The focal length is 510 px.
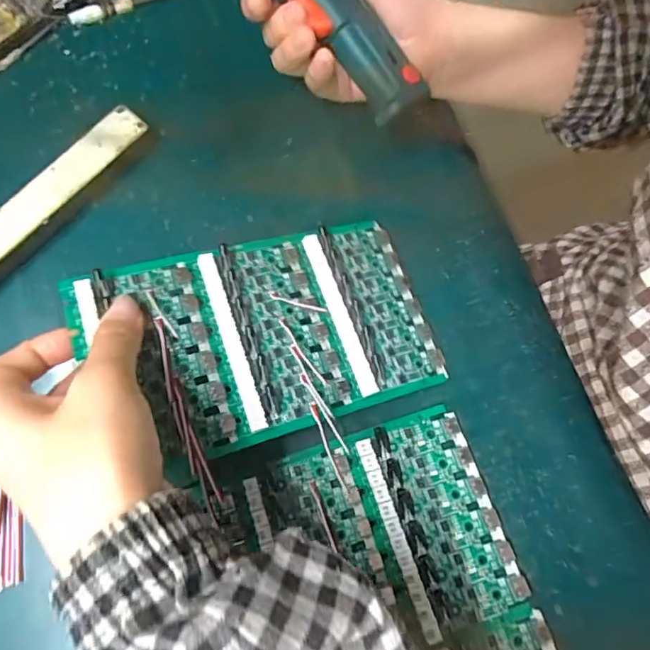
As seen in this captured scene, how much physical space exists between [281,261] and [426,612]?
18.9 centimetres

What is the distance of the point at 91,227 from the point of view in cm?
30.7

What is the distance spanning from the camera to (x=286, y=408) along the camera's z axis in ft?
0.854

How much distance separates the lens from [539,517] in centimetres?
28.3

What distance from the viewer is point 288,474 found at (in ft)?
0.909

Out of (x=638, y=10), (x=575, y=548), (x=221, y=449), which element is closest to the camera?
(x=221, y=449)

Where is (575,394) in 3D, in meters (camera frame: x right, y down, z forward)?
(0.138, 0.038, 0.301)

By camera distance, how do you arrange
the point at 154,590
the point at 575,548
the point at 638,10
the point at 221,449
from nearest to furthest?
the point at 154,590, the point at 221,449, the point at 575,548, the point at 638,10

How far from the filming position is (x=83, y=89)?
0.338 metres

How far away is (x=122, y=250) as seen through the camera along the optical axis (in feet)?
1.009

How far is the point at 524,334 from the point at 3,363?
275 mm

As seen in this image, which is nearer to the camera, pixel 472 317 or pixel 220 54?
pixel 472 317

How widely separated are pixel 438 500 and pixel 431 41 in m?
0.269

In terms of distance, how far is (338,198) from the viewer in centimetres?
33.1

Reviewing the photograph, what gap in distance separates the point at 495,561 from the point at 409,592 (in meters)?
0.047

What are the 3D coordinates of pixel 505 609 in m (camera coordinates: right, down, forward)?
(0.086, 0.137, 0.265)

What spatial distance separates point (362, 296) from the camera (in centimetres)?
29.8

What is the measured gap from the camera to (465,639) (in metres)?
0.261

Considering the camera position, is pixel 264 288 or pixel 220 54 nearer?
pixel 264 288

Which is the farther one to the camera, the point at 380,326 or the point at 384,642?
the point at 380,326

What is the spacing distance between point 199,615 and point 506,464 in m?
0.197

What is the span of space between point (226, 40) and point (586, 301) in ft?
1.006

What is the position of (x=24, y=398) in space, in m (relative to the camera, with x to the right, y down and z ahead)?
(-0.120, 0.029, 0.196)
